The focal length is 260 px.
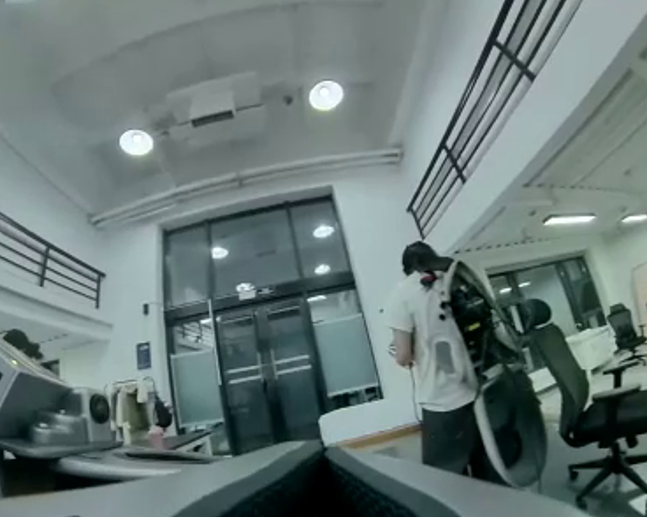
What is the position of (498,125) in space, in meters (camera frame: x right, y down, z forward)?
(1.867, -1.525, 2.554)

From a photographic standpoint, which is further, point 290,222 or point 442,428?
point 290,222

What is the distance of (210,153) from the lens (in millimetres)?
4870

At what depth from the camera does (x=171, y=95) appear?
3654mm

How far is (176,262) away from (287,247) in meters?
2.308

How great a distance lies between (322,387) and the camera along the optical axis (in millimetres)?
4137

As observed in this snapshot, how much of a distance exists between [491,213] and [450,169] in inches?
36.27

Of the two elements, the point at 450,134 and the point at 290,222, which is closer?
the point at 450,134

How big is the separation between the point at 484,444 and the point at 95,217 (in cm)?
650.1

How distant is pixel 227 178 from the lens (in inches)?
195.33

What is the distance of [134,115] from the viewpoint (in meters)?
3.812

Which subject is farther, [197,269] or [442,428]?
[197,269]

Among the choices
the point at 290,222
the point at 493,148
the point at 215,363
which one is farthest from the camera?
the point at 290,222

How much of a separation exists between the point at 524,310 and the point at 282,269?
13.863 ft

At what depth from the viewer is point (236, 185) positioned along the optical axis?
520.5 centimetres

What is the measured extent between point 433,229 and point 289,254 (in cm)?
269.0

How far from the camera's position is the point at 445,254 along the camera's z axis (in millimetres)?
3922

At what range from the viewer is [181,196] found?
4920mm

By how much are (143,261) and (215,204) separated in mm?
1808

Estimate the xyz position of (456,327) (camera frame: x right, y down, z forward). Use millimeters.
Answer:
(482, 236, 873)

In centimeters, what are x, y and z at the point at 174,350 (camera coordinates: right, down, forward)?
(-281.5, 163.5, 437.5)

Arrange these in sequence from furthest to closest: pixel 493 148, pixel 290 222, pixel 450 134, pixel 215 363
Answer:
pixel 290 222, pixel 215 363, pixel 450 134, pixel 493 148

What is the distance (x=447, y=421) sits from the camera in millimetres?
806
